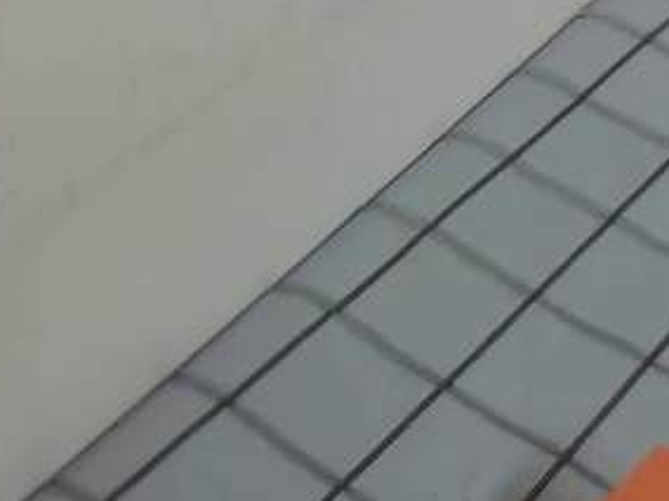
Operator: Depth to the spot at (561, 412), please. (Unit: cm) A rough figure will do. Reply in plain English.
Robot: The estimated depth of the spot at (561, 412) from the camera is 46 cm.
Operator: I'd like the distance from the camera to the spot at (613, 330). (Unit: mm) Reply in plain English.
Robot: Looking through the camera, the spot at (613, 330) is about 494 mm away.
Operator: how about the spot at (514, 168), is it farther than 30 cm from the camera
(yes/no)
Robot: Yes.
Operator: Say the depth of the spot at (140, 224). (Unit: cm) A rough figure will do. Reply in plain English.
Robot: Looking through the camera, the spot at (140, 224) is about 43 cm away.
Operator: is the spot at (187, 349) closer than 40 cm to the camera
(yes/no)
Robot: No.
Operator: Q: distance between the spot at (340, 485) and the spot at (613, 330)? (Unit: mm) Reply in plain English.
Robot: The actual distance between the spot at (340, 485) and the spot at (613, 330) is close to 118 mm.
